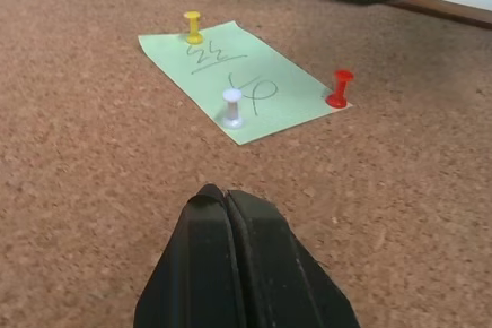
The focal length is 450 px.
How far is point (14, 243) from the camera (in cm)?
10.9
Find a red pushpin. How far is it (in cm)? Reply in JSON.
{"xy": [339, 86], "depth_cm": 15.4}
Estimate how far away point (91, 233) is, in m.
0.112
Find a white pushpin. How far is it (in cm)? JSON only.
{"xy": [230, 106], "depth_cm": 14.4}
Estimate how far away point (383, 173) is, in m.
0.132
